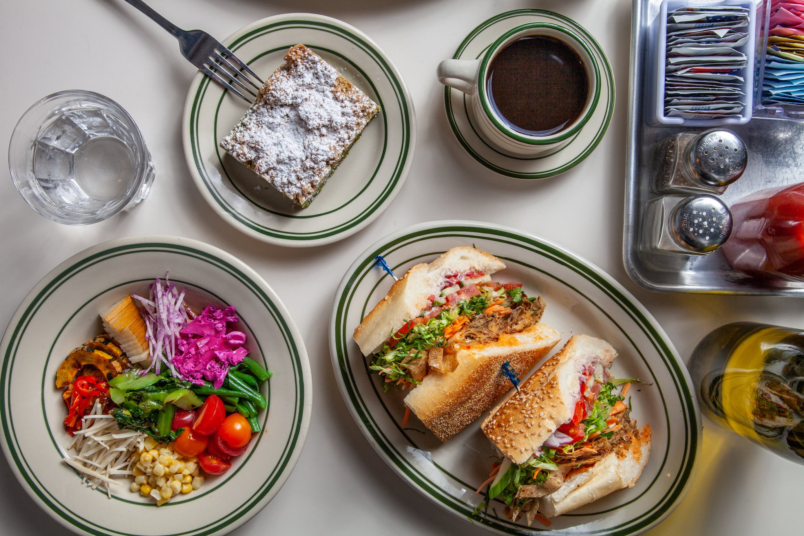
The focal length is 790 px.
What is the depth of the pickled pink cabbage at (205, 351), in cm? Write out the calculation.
Endpoints: (215, 306), (215, 388)
True size ≈ 6.7 cm
Size in the image = 388 − 306 = 82 px
Depth = focal length × true size / size in the image = 790 × 6.7 / 82 = 64.5 cm
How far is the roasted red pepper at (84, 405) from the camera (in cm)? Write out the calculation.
Endpoints: (105, 380), (65, 429)
True size ≈ 5.1 cm
Size in the image = √((105 − 65)² + (429 − 380)²) = 63 px
Depth = focal length × true size / size in the image = 790 × 5.1 / 63 = 64.0 cm
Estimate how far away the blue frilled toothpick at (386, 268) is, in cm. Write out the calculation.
Endpoints: (377, 255), (396, 280)
True size ≈ 2.5 cm
Size in the image = √((396 − 377)² + (280 − 255)²) = 31 px
Depth = focal length × true size / size in the image = 790 × 2.5 / 31 = 63.7 cm
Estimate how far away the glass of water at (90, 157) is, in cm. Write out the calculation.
Endpoints: (9, 168), (154, 168)
True size ≈ 11.6 cm
Size in the image = 154 − 9 = 145 px
Depth = focal length × true size / size in the image = 790 × 11.6 / 145 = 63.2 cm
